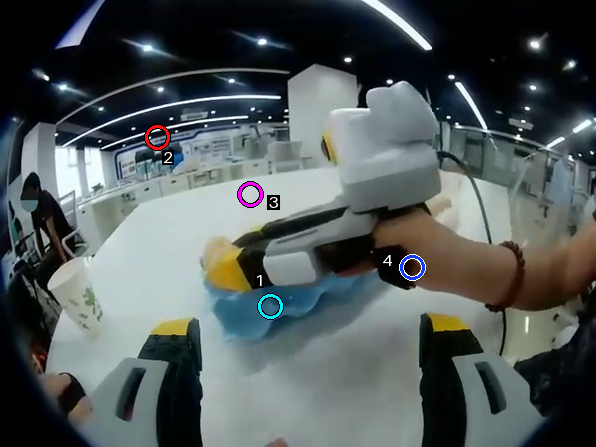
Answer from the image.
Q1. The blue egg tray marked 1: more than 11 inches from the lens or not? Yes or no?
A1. No.

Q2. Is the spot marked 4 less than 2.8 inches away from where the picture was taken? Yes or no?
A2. No.

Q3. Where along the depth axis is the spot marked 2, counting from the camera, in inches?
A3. Approximately 164.4 inches.

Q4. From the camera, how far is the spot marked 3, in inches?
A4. Approximately 27.1 inches.

